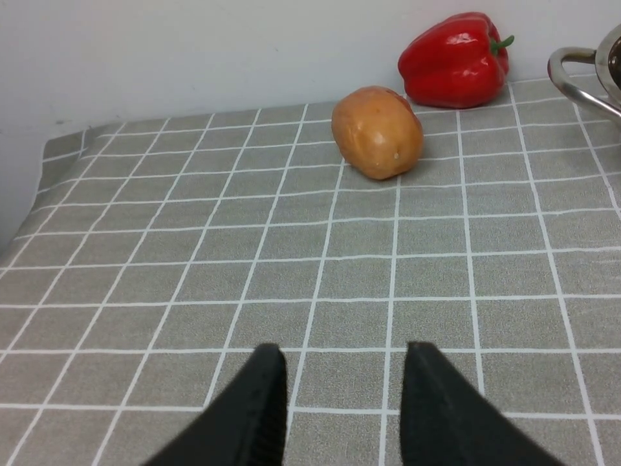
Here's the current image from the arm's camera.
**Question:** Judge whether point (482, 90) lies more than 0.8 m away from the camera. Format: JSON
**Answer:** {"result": false}

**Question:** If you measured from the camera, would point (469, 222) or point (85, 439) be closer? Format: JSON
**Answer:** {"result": "point (85, 439)"}

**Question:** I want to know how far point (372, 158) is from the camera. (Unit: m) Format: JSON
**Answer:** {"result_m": 0.391}

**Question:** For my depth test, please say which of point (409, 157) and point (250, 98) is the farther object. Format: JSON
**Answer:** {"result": "point (250, 98)"}

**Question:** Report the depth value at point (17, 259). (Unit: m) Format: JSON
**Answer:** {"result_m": 0.409}

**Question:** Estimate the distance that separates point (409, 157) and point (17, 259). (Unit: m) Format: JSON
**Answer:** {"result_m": 0.277}

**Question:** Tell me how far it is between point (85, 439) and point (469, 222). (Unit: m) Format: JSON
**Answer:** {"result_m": 0.246}

